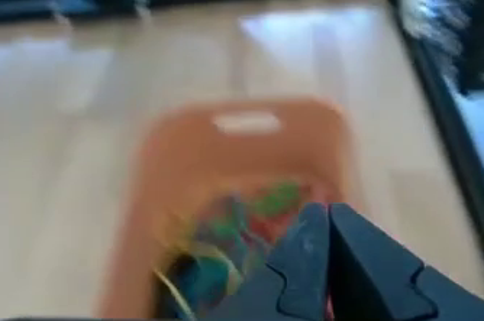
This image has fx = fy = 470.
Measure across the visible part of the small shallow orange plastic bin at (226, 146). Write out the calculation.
Real span ≈ 16.7 cm
Edge pixels: (116, 240), (337, 111)
Span in pixels = √((337 − 116)² + (240 − 111)²) = 256 px
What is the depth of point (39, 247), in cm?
36.3
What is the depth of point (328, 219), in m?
0.094
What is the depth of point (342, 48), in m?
0.513
